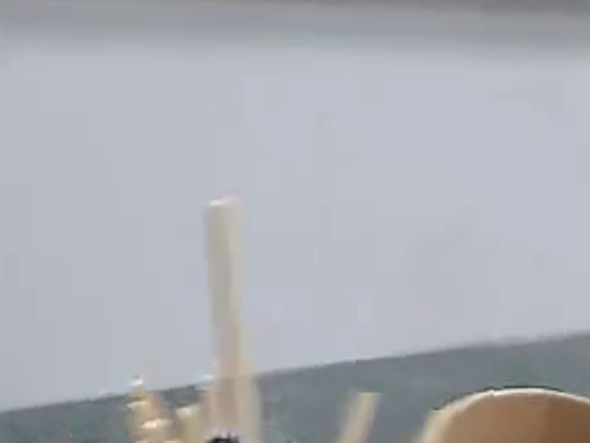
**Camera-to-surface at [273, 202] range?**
54.7 centimeters

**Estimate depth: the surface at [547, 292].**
69.2 centimeters

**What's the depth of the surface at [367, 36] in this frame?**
52.7 centimeters

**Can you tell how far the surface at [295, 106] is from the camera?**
52.5 centimeters

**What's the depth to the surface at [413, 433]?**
57.5 centimeters

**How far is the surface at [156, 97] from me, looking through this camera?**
48.3 centimeters

